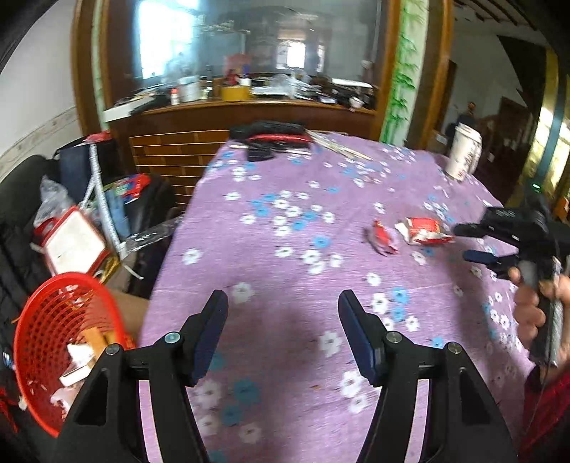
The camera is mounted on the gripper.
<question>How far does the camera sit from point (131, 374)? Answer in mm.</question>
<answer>Depth: 56 millimetres.</answer>
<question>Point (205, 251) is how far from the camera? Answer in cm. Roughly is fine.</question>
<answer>27 centimetres, roughly.</answer>
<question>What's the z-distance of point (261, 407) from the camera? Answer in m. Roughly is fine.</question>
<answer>Around 0.15 metres.</answer>
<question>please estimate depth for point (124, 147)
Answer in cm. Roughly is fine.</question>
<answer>Estimated at 80 centimetres.</answer>
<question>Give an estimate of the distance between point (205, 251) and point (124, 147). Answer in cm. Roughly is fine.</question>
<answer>Roughly 99 centimetres in a straight line.</answer>
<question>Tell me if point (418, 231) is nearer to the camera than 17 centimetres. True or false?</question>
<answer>False</answer>
